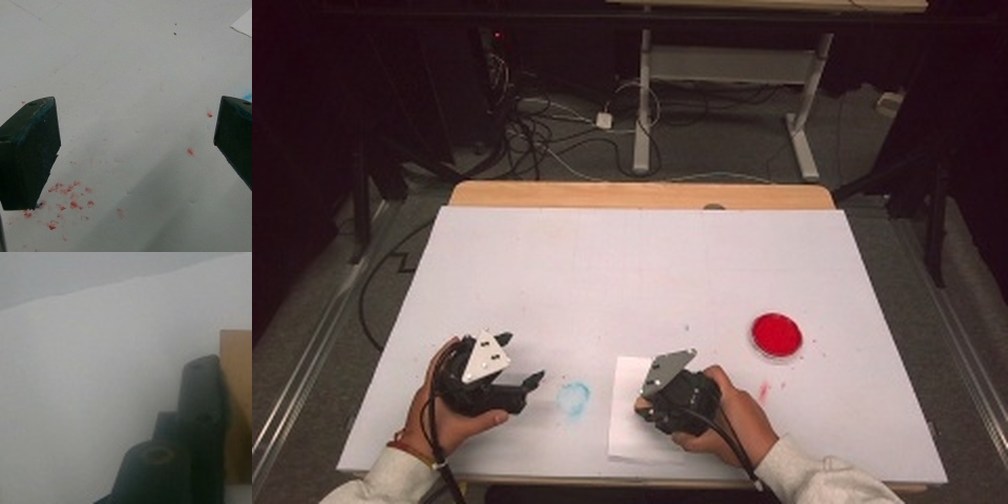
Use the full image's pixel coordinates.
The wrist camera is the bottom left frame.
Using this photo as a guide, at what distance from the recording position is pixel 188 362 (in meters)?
0.115

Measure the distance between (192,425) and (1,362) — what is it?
0.069 metres

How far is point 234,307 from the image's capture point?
11.9 cm

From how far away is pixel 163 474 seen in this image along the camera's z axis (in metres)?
0.069

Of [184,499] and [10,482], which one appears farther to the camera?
[10,482]

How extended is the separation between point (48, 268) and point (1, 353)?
0.096 ft

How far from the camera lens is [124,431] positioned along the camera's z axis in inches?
4.47

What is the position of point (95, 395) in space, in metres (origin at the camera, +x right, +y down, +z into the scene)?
(-0.008, 0.005, 0.118)

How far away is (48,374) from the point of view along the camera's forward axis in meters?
0.122

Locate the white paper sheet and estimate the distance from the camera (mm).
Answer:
(97, 372), 120 mm

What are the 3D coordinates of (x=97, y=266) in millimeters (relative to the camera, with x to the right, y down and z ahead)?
(-8, -34, 129)

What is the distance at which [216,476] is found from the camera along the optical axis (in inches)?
3.01

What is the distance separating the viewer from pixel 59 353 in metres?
0.123

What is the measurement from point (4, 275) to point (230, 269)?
6.8 centimetres

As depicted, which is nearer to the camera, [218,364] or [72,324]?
[218,364]

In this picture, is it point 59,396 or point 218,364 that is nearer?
point 218,364

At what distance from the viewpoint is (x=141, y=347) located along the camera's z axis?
0.120 meters
